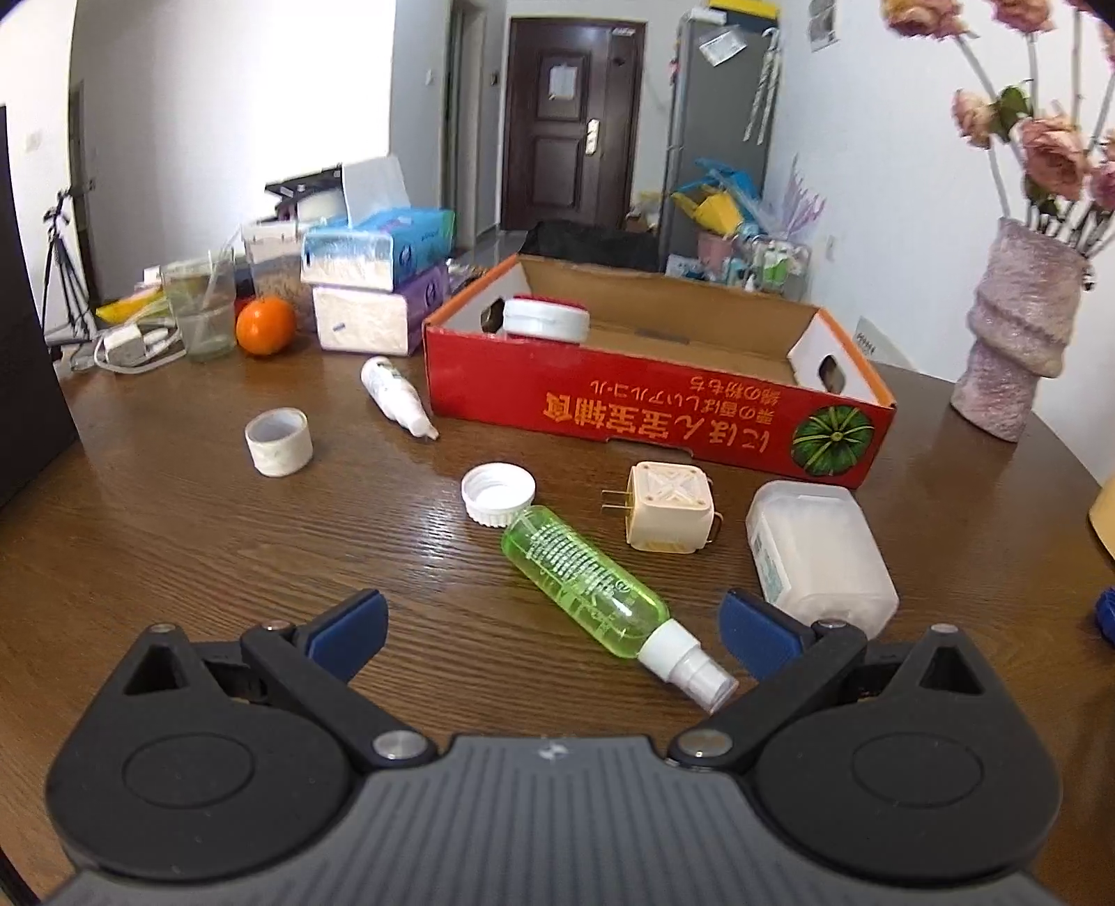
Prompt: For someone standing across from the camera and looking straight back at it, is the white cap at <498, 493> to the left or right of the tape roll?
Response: left

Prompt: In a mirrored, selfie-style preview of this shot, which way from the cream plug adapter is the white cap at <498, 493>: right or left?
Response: right

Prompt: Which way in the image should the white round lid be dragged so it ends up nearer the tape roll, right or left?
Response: left

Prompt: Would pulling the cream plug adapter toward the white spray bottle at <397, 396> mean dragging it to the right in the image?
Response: no

